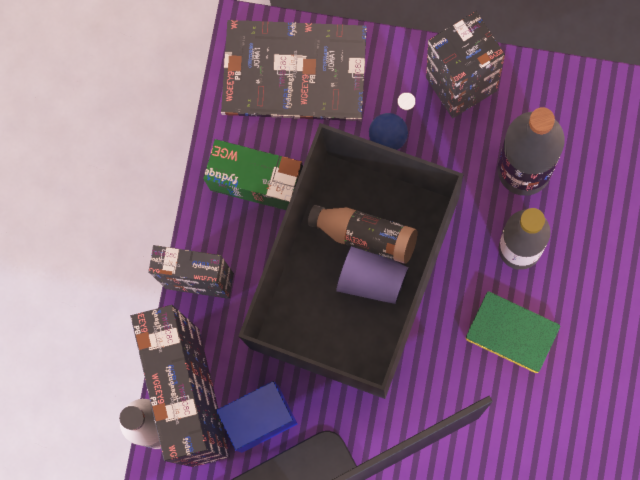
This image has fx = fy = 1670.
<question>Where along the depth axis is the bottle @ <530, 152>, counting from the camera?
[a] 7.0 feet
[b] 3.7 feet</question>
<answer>[a] 7.0 feet</answer>
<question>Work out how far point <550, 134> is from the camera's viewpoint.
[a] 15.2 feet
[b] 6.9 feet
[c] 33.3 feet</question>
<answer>[b] 6.9 feet</answer>
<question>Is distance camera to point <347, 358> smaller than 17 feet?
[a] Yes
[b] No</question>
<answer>[a] Yes</answer>
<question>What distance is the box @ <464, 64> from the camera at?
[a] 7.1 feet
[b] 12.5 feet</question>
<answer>[a] 7.1 feet</answer>
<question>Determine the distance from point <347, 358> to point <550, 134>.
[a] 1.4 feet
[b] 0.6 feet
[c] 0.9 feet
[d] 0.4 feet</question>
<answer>[a] 1.4 feet</answer>
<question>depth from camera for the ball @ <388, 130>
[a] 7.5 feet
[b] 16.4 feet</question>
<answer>[a] 7.5 feet</answer>
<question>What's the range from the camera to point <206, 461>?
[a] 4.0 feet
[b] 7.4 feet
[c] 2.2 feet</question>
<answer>[b] 7.4 feet</answer>
